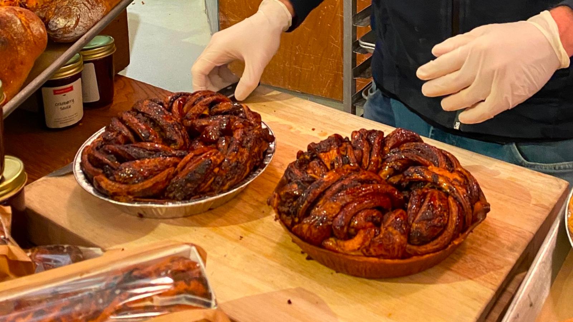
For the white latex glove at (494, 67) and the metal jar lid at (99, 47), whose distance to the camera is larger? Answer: Probably the metal jar lid.
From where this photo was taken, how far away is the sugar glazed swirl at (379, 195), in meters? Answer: Its depth is about 0.925 meters.
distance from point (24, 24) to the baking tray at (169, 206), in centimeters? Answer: Just about 32.8 centimeters.
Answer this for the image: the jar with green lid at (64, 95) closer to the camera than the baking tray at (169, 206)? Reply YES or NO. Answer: NO
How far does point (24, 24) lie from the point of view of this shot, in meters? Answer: It's about 1.112 meters away.
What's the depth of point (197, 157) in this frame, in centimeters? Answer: The camera is 99.1 centimeters from point (197, 157).
